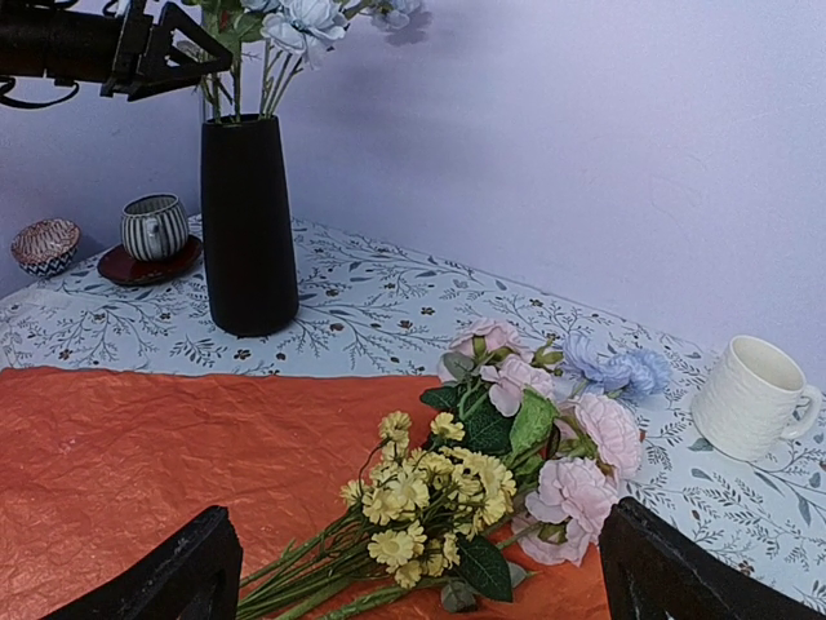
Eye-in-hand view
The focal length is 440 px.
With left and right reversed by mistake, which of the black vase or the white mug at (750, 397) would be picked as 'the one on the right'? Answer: the black vase
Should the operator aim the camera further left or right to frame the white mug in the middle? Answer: right
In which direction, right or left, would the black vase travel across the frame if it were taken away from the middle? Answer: left
